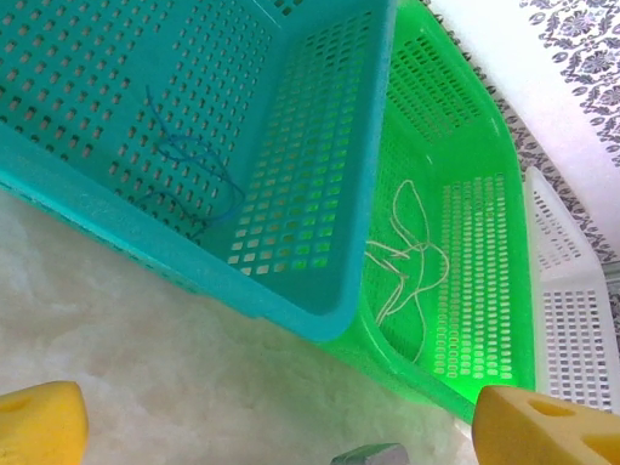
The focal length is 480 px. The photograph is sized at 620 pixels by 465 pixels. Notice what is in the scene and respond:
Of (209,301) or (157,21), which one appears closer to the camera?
(209,301)

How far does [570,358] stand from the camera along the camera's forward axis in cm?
66.2

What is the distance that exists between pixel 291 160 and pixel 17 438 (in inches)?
11.36

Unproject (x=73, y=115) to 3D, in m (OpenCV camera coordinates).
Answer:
(-0.142, -0.070, 0.276)

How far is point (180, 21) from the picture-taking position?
0.36 metres

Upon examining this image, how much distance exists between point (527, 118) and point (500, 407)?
0.59 meters

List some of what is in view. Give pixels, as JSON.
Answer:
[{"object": "blue cable", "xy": [194, 158]}]

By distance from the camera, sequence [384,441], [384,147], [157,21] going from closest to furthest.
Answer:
[157,21] < [384,441] < [384,147]

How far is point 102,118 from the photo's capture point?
0.29 meters

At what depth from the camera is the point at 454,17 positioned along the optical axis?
0.49m

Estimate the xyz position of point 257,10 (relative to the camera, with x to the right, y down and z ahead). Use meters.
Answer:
(-0.047, -0.201, 0.429)

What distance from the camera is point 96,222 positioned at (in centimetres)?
16.4

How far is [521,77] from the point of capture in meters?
0.55

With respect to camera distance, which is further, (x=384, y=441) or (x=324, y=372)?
(x=384, y=441)

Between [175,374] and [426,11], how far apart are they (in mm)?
412

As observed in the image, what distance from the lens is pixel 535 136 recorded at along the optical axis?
62.6 cm

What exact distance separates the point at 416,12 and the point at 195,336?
37.1cm

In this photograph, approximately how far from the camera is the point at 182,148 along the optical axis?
1.079ft
